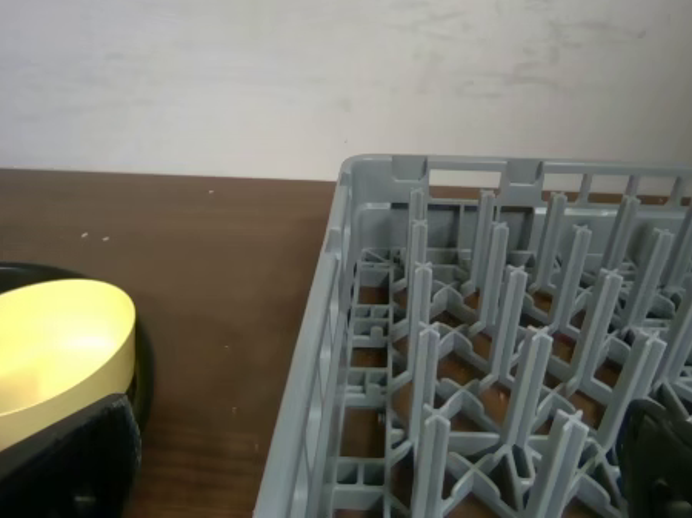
In the gripper's forward direction, the gap from the tips to the yellow bowl at (28, 355) measures 20.2 centimetres.
The lateral correction needed for the yellow bowl at (28, 355) is to the left.
